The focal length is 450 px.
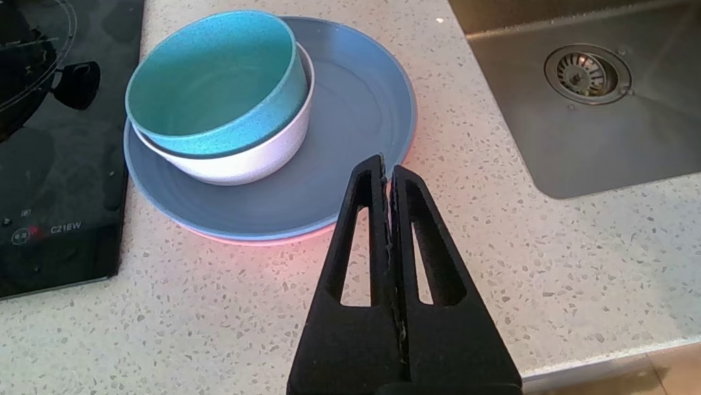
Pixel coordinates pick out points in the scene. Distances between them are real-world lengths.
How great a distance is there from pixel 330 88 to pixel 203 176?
0.12m

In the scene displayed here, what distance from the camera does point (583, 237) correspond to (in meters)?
0.28

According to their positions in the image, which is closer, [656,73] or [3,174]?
[3,174]

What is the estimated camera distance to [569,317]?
25.2cm

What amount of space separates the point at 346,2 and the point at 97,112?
24.0 cm

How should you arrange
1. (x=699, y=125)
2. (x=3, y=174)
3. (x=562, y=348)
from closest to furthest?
(x=562, y=348) → (x=3, y=174) → (x=699, y=125)

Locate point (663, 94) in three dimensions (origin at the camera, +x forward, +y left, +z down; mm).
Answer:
(615, -430, -141)

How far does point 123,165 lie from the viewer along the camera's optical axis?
0.33 meters

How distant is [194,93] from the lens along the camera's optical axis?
312 millimetres

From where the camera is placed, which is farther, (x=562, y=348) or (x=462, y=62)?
(x=462, y=62)

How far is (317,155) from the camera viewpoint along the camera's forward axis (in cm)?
31.4

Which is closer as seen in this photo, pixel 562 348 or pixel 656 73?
pixel 562 348

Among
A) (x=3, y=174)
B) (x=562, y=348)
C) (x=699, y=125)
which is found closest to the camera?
(x=562, y=348)

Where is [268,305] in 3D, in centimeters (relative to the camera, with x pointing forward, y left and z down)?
(27.2, 5.0, 6.6)

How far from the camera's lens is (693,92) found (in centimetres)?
61.3

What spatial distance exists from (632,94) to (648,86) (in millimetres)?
29

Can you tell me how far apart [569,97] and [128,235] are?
23.01 inches

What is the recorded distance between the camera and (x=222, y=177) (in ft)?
0.94

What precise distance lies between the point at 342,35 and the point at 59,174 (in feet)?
0.80

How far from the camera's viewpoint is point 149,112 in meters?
0.28

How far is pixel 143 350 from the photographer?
26.4cm

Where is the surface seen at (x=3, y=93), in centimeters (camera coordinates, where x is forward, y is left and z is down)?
(38.4, 30.9, -9.2)

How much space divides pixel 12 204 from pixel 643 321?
42.0cm
